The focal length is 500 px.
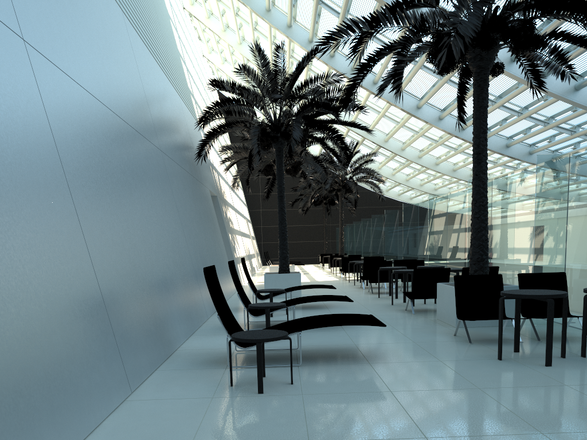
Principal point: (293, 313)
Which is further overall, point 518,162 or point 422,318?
point 518,162

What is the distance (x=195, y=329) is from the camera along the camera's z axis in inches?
330

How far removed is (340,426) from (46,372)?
2.10 m

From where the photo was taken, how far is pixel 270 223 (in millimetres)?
38131

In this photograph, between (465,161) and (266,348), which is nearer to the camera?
(266,348)

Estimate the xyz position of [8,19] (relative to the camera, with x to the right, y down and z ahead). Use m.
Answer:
(-2.37, -2.44, 4.15)

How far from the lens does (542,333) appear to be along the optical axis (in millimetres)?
7305

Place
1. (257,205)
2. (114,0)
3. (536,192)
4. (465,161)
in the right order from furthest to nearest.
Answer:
1. (257,205)
2. (465,161)
3. (114,0)
4. (536,192)

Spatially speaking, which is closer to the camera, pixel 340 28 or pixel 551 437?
pixel 551 437

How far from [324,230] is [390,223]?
16447 mm

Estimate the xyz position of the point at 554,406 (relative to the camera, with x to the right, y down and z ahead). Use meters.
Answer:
(2.12, 0.76, 4.07)

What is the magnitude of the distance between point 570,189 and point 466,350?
3470mm

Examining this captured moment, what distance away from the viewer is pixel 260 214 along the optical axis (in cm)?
3803

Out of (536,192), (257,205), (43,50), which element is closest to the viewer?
(43,50)

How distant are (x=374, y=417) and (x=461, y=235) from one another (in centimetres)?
956

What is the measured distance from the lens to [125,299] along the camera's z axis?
527 centimetres

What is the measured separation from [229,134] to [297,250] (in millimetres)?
9982

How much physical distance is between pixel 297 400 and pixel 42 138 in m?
3.12

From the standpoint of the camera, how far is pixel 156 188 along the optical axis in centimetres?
811

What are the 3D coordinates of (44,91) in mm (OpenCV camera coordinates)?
(-2256, -2008, 4526)

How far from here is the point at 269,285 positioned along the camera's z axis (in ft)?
44.3

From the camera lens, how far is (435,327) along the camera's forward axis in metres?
8.01

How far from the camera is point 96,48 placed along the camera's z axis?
6647 mm
